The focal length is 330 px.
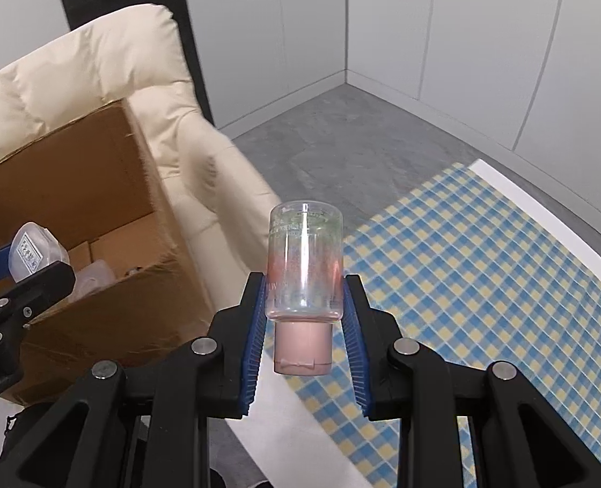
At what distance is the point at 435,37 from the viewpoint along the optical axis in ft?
3.25

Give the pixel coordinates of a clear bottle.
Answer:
(305,266)

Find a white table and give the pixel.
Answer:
[331,445]

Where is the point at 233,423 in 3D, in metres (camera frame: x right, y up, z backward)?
(-0.068, -0.189, -0.303)

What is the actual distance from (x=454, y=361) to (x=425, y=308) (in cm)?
7.4

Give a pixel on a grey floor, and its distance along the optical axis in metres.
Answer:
[352, 140], 1.246 metres

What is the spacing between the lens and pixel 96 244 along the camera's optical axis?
0.48 meters

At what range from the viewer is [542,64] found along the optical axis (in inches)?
29.16

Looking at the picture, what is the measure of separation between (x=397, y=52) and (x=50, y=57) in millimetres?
1266

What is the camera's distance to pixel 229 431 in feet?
2.28

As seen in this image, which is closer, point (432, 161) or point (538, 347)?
point (538, 347)

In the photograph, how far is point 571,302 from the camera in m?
0.34

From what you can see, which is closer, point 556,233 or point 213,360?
point 213,360

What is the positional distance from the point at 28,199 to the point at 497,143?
141.9 centimetres

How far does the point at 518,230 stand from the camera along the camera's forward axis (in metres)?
0.41

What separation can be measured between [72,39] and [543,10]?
4.100 feet

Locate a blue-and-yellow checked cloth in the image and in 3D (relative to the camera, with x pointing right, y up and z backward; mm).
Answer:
[486, 290], at (234, -65, -368)

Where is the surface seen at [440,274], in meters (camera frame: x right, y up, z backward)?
(0.174, -0.042, -0.388)

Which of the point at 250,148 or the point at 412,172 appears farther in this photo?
the point at 250,148

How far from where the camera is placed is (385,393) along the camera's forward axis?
0.229 feet

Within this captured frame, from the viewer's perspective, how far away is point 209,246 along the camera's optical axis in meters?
0.49
